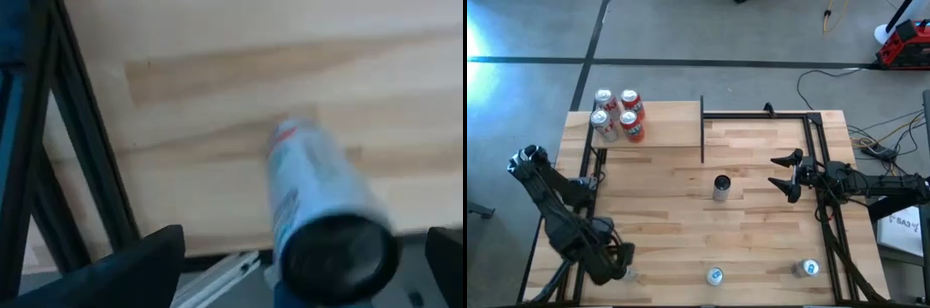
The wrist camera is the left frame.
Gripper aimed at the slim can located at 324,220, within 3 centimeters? yes
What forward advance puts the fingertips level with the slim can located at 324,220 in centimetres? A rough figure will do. approx. 4 centimeters
